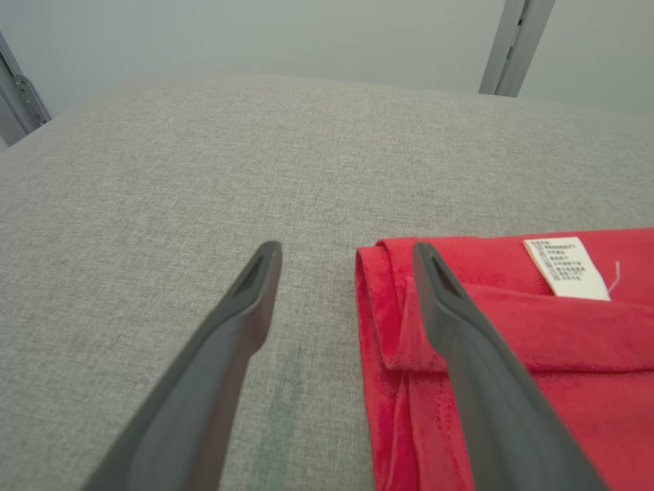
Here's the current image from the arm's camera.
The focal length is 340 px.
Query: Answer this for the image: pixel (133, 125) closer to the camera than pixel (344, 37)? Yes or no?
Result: yes
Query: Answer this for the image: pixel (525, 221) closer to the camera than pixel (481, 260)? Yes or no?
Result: no
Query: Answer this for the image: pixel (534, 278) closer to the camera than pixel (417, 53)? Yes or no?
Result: yes
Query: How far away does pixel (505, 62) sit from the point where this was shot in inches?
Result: 22.4 inches
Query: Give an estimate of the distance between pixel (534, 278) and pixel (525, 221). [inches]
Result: 2.6 inches
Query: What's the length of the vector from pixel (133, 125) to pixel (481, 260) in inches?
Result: 11.3 inches
